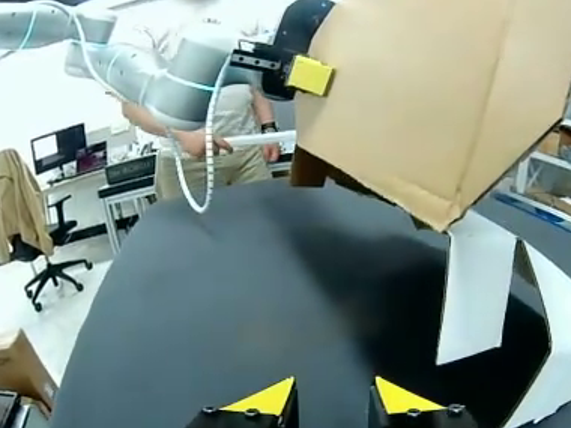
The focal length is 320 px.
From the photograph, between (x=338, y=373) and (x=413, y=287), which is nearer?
(x=338, y=373)

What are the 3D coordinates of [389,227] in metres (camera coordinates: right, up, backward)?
(0.148, -0.017, -0.434)

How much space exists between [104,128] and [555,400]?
3679 millimetres

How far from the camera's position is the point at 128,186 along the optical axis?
4.277ft

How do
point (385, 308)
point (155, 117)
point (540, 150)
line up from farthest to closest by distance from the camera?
point (540, 150) → point (155, 117) → point (385, 308)

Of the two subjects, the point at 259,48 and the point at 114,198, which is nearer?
the point at 259,48

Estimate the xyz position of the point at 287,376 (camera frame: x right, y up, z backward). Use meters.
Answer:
(-0.001, -0.107, -0.192)

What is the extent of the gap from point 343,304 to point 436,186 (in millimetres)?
190

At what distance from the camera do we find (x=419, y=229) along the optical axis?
1.303 ft

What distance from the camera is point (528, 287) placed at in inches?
9.79

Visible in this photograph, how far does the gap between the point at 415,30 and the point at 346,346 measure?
0.206 metres

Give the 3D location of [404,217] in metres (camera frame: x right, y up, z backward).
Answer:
(0.186, -0.001, -0.472)

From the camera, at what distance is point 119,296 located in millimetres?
316

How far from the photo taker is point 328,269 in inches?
12.96

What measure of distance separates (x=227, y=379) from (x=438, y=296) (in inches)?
7.79

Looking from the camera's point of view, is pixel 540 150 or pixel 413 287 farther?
pixel 540 150

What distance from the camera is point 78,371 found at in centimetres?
20.2

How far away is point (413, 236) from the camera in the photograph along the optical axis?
0.395 meters

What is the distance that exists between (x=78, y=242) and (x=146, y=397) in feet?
11.874

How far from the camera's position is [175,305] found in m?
0.290

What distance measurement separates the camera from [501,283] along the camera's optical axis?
0.095 metres

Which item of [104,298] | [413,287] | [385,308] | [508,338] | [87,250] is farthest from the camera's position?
[87,250]
